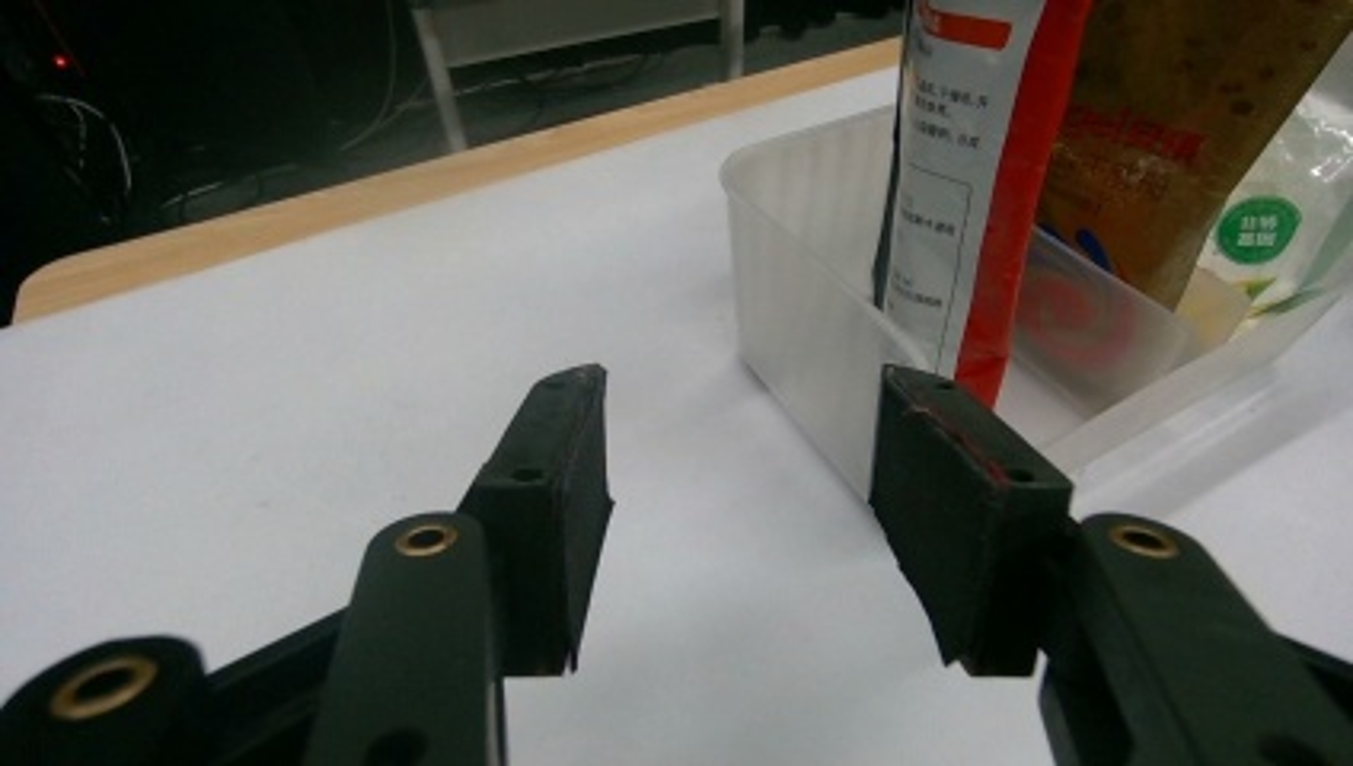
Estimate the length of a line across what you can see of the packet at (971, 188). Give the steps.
Actual size ≈ 3.4 cm
Opposite edges: (892, 171), (1032, 201)
Size in the image = √((1032 - 892)² + (201 - 171)²) = 143 px
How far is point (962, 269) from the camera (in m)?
0.167
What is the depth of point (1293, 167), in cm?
25.3
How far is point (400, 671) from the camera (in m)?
0.052
